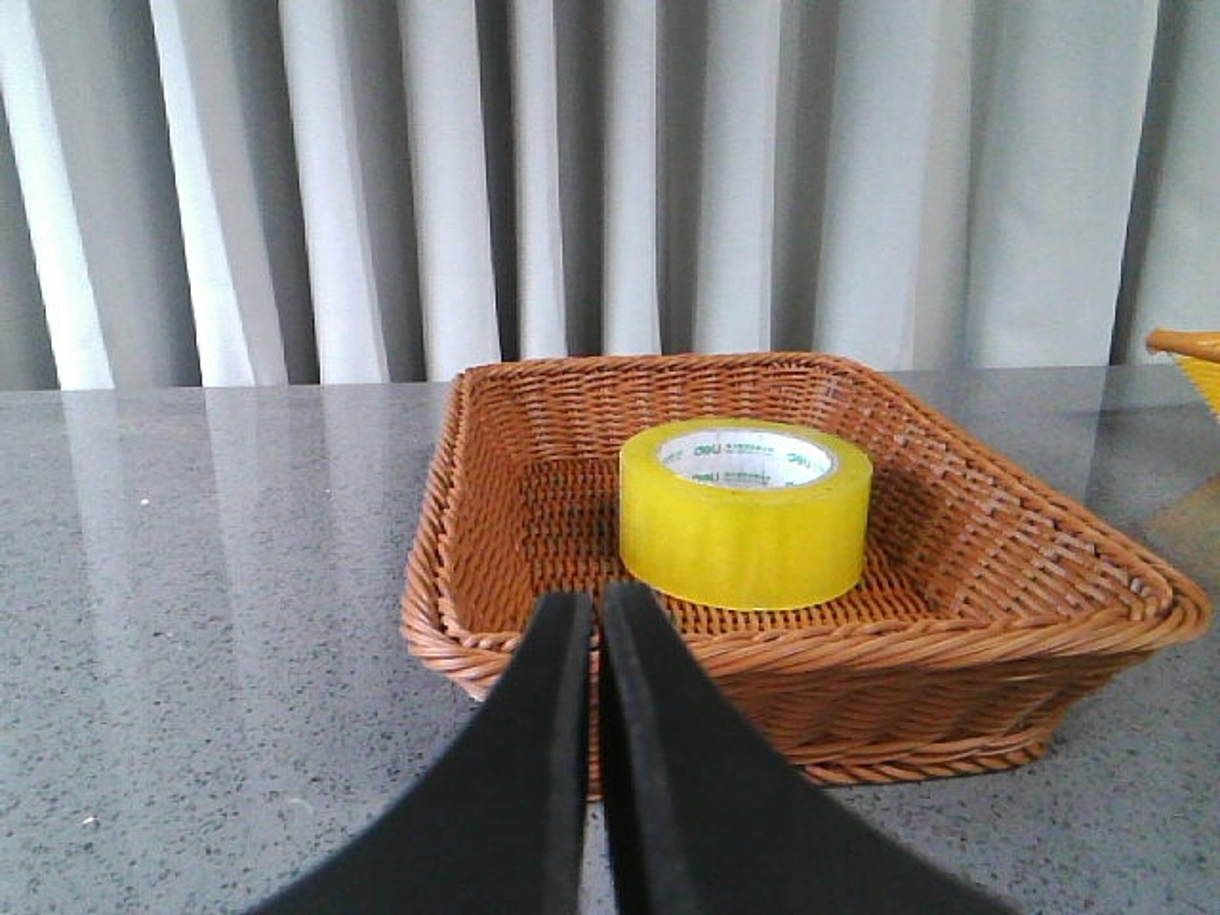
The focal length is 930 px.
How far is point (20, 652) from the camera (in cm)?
37.5
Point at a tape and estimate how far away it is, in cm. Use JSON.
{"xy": [744, 513], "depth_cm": 36.9}
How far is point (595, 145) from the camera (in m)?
0.737
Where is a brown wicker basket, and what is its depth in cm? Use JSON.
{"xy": [1001, 601], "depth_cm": 35.6}
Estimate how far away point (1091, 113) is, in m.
0.720
